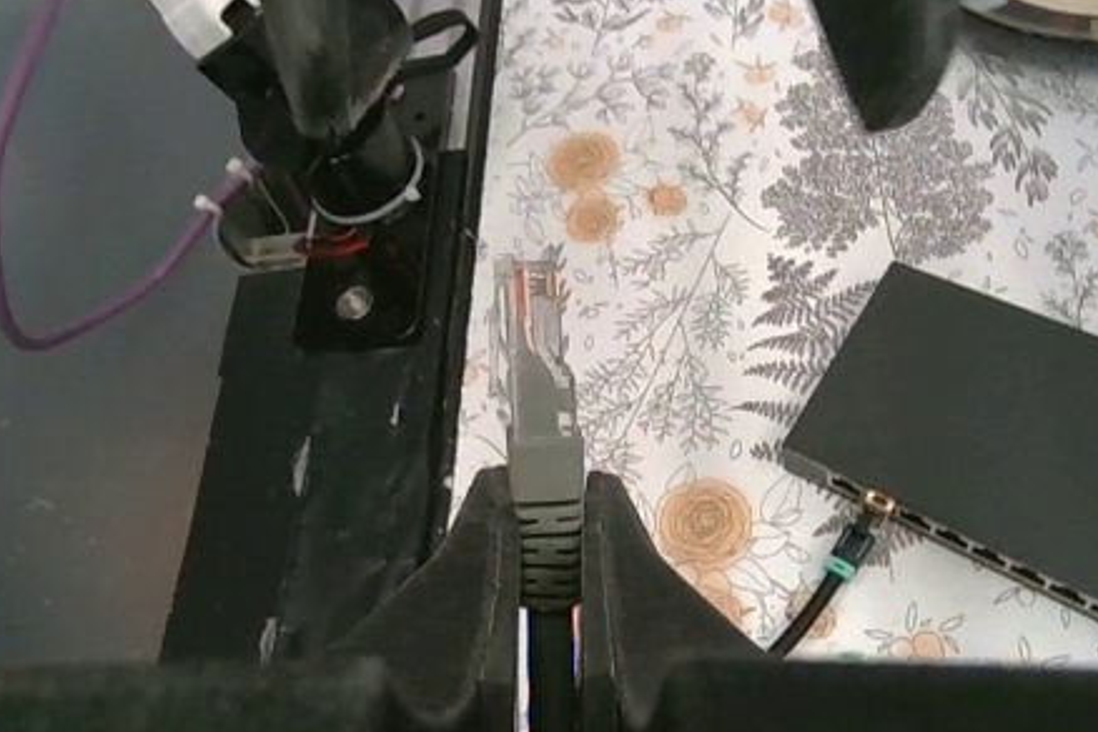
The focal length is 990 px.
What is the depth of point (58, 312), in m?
0.570
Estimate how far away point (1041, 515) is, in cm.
35.7
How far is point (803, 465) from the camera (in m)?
0.397
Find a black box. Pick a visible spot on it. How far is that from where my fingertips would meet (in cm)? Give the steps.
Where the fingertips would meet: at (558, 494), depth ≈ 14.9 cm
Black box: at (1094, 470), depth ≈ 36.0 cm
Forward = object depth - fingertip depth = 36.0 - 14.9 = 21.1 cm
Right of the fingertips ≈ 19.5 cm
Down from the fingertips ≈ 1.9 cm
Distance = √(forward² + right² + down²) = √(21.1² + 19.5² + 1.9²) = 28.8 cm
